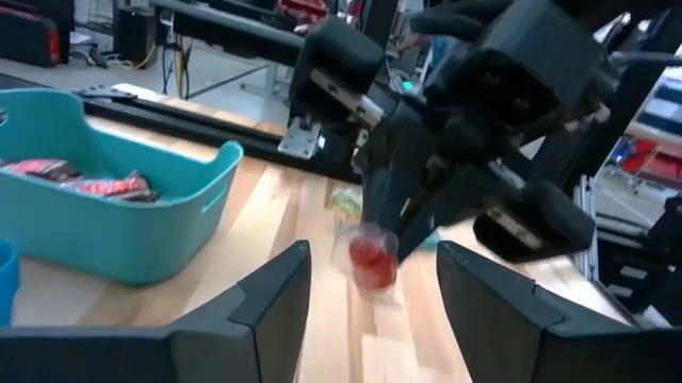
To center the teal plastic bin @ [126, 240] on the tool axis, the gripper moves 14.8 centimeters to the left and 4.6 centimeters down.
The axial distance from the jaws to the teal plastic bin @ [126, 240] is 9.7 centimeters.
